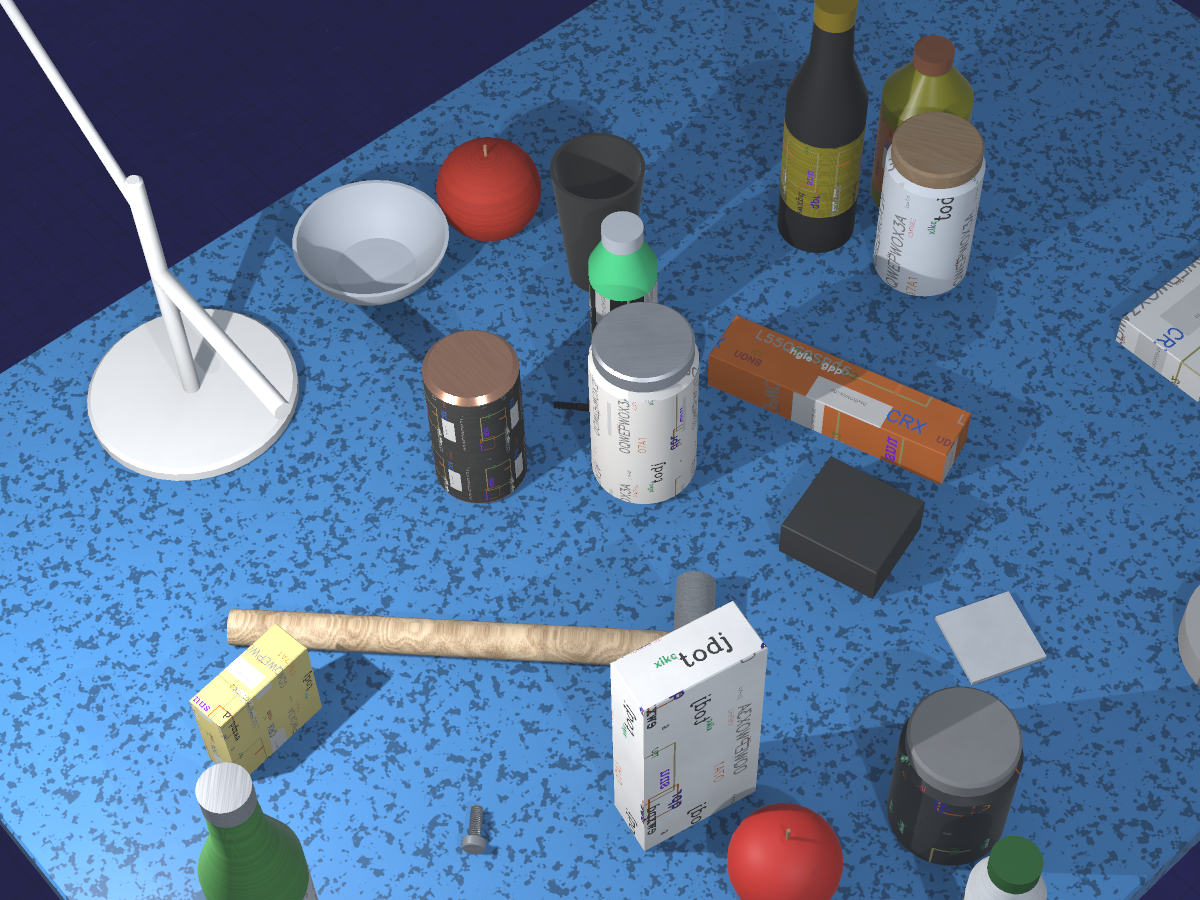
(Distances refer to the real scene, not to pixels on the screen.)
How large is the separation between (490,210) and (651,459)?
0.266 metres

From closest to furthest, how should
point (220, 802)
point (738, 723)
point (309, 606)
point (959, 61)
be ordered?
point (220, 802) → point (738, 723) → point (309, 606) → point (959, 61)

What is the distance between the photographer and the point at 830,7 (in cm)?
146.7

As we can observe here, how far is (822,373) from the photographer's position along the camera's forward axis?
59.99 inches

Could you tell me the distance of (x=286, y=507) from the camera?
1508 mm

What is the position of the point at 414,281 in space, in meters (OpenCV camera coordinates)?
(-0.139, -0.126, 1.578)

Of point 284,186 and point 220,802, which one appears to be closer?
point 220,802

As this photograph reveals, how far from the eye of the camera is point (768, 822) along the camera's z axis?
1.286m

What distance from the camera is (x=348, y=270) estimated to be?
1633 mm

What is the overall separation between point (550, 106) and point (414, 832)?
2.159 feet

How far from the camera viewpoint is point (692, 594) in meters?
1.427

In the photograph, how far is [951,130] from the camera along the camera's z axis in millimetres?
1529

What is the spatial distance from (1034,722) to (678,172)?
54.9cm

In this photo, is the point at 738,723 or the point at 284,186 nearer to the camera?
the point at 738,723

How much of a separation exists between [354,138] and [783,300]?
4.535 feet

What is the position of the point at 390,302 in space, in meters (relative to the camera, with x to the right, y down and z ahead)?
(-0.158, -0.111, 1.595)

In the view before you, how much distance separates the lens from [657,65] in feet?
5.794
